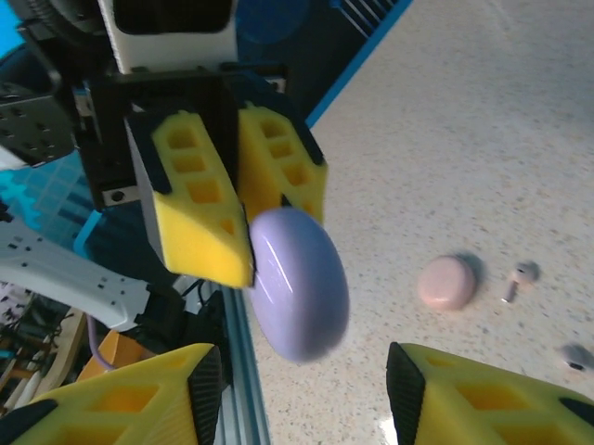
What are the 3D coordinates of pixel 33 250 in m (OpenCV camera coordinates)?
(-0.351, 0.033, 0.477)

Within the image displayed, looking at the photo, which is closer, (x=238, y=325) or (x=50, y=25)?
(x=50, y=25)

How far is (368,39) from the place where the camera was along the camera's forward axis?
2.383 feet

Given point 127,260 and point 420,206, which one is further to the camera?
point 127,260

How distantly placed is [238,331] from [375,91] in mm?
442

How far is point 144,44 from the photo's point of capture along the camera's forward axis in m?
0.144

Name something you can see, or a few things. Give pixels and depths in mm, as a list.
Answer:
- case (297, 283): 99 mm

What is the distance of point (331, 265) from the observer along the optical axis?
0.335ft

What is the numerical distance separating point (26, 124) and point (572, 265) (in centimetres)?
37.4

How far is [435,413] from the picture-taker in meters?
0.062

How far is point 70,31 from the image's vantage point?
0.602 ft

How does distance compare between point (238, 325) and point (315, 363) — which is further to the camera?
point (238, 325)

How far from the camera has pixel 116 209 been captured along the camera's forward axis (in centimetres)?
77.2

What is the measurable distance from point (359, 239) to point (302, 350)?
13.94 inches

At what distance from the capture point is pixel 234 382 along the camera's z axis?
1.659ft

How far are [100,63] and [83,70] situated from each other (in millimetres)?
11

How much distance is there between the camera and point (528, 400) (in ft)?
0.199

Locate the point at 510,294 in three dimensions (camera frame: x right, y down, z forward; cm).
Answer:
(16.3, 5.2, 27.7)
